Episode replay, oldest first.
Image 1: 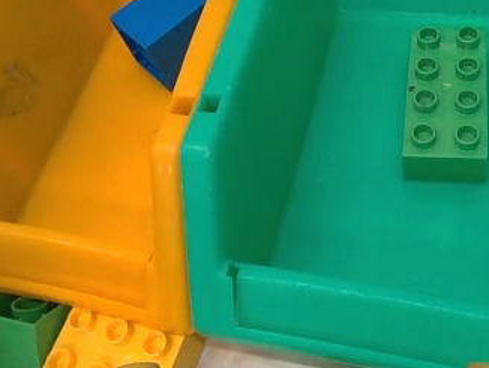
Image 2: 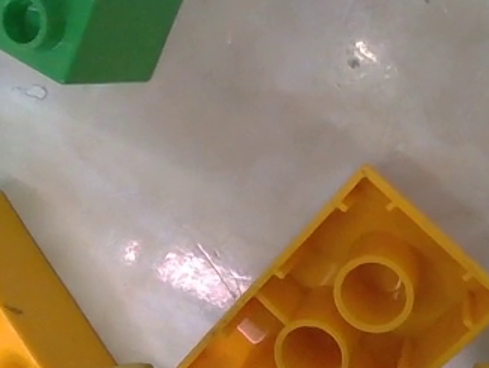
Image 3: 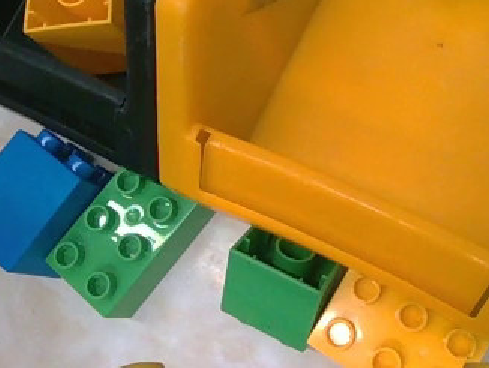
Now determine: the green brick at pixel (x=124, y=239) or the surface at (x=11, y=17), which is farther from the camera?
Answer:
The surface at (x=11, y=17)
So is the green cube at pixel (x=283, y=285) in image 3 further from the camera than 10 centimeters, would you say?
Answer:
Yes
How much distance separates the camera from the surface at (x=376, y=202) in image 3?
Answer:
About 16.2 centimeters
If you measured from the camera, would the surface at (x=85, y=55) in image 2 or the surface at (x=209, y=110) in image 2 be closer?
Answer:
The surface at (x=85, y=55) in image 2
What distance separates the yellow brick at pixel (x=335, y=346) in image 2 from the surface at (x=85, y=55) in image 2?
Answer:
About 6.8 centimeters
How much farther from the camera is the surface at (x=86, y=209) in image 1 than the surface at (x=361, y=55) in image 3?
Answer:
5.4 centimeters
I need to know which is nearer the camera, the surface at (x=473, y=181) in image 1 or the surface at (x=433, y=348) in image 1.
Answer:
The surface at (x=433, y=348) in image 1
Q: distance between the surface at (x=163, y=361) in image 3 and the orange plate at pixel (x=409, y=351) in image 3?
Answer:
About 8.8 centimeters
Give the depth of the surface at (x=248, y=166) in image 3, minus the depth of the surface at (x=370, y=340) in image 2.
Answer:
6.8 centimeters
